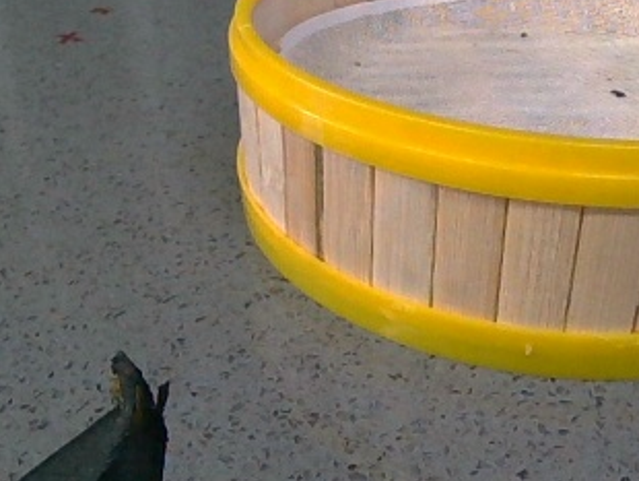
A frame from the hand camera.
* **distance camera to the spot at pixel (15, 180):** 309 mm
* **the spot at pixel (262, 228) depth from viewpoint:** 253 mm
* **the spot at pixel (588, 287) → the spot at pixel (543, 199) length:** 28 mm
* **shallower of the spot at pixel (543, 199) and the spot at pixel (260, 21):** The spot at pixel (543, 199)
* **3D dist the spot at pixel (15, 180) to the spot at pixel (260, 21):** 107 mm
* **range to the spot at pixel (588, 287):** 193 mm
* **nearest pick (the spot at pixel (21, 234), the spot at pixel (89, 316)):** The spot at pixel (89, 316)
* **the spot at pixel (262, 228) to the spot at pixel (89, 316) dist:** 55 mm
